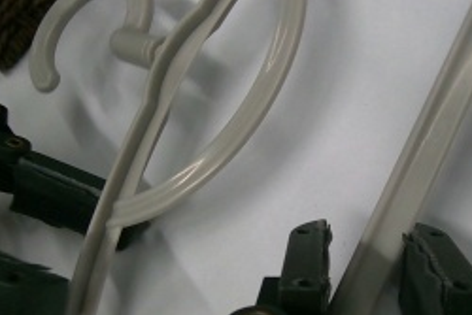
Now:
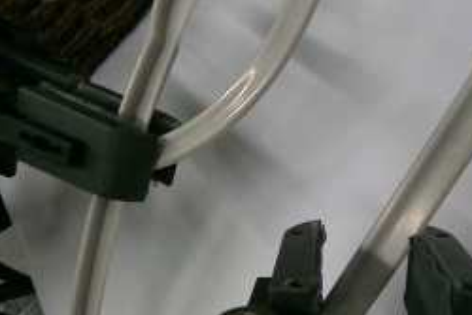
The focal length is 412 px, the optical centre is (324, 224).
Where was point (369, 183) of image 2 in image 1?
[339, 179]
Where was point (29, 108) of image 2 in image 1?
moved
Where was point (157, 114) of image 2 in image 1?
moved
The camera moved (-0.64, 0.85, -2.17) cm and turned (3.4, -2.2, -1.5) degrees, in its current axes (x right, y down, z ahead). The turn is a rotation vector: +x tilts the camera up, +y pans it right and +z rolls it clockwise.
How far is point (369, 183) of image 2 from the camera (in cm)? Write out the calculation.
Match in image 1: (339, 179)
Lens distortion: small
Corrected for the turn = (339, 179) rotated by (-3.4, 2.2, 1.5) degrees = (356, 204)
Shift in y = 204 - 183 = 21 px
Pixels from centre = 204 - 224 = -20 px
Depth = (focal length * move down - pixels from centre * move ahead) / shift = (412 * 0.85 - (-20) * (-2.17)) / 21 = (350.2 - 43.4) / 21 = 306.8 / 21 = 14.6 cm
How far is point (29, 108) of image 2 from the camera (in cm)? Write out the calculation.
Match in image 1: it moved, so can't triangulate
Depth by eye: about 11.6 cm
